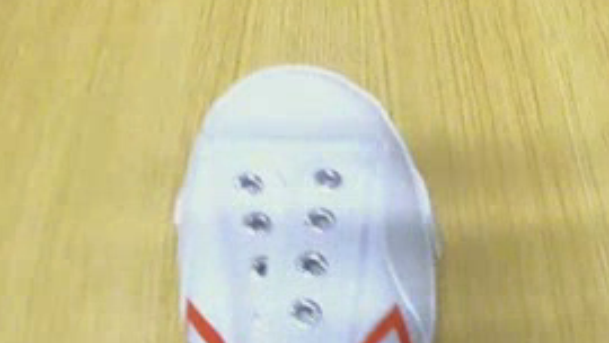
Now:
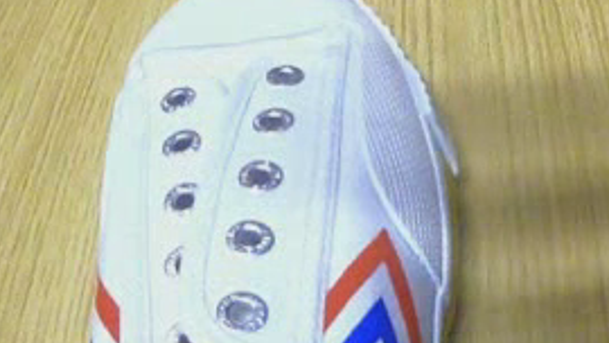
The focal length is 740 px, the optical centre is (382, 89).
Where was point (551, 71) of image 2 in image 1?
[479, 124]
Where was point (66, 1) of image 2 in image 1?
[76, 41]
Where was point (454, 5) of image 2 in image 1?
[405, 69]
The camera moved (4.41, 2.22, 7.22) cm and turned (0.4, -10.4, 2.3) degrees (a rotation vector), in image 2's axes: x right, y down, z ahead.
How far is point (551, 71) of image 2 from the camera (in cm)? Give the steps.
Match in image 1: (479, 124)
Lens distortion: small
With the camera's turn undone = (479, 124) rotated by (-0.4, 10.4, -2.3) degrees = (622, 124)
Parallax in x = 622 − 551 = 71 px
Pixels from centre = 622 − 382 = 240 px
Depth = (focal length × move right − pixels from centre × move ahead) ÷ parallax = (740 × 4.41 − 240 × 7.22) ÷ 71 = (3263.4 − 1732.8) ÷ 71 = 1530.6 ÷ 71 = 21.6 cm
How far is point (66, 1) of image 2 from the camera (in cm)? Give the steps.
Match in image 1: (76, 41)
Lens distortion: too large to triangulate
Estimated depth ≈ 28.1 cm
